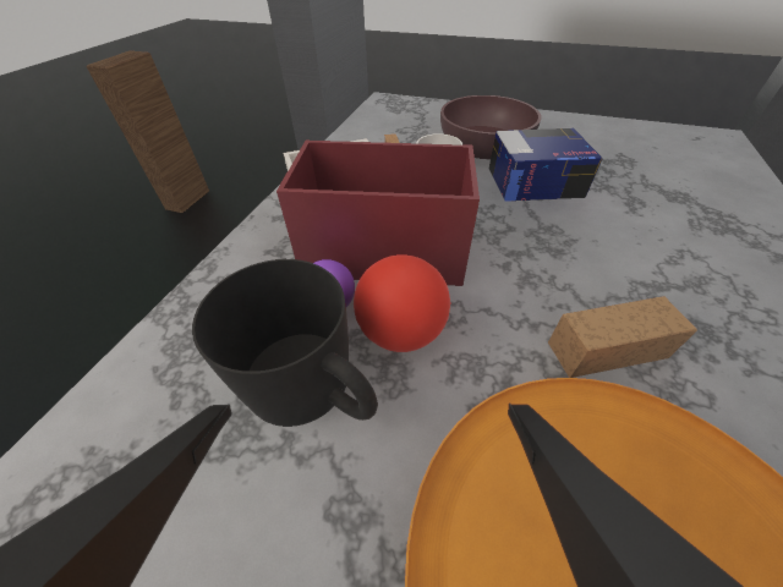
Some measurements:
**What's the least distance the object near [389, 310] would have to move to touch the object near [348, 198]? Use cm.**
roughly 2.0 centimeters

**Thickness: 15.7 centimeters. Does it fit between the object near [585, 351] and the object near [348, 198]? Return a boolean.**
false

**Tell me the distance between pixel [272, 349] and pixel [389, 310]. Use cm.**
roughly 10.1 centimeters

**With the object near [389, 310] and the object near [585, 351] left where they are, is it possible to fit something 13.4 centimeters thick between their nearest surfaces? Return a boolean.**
false

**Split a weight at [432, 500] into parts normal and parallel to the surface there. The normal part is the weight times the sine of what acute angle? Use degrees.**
roughly 66 deg

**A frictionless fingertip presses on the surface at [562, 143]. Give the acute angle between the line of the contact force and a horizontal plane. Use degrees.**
roughly 90 deg

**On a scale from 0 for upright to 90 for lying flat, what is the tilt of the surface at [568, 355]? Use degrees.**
roughly 0 deg

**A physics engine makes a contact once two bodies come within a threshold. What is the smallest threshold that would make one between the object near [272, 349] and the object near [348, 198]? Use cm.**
roughly 5.7 centimeters

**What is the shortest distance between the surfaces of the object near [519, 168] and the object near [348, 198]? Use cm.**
roughly 7.2 centimeters

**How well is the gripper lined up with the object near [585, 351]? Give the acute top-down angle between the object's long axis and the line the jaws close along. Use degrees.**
roughly 12 deg

